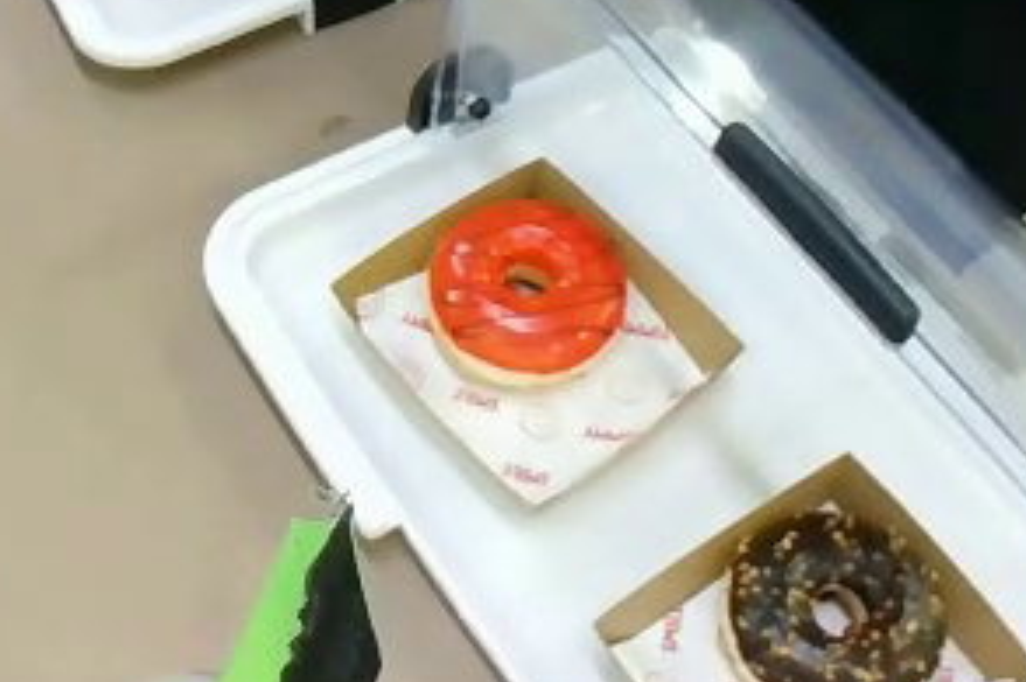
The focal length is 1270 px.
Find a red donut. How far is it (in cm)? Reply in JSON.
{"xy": [523, 278], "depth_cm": 57.0}
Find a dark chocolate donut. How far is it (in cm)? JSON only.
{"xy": [817, 557], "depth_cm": 50.9}
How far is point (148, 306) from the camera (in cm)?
55.9
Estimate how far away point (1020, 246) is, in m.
0.454
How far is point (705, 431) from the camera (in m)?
0.566
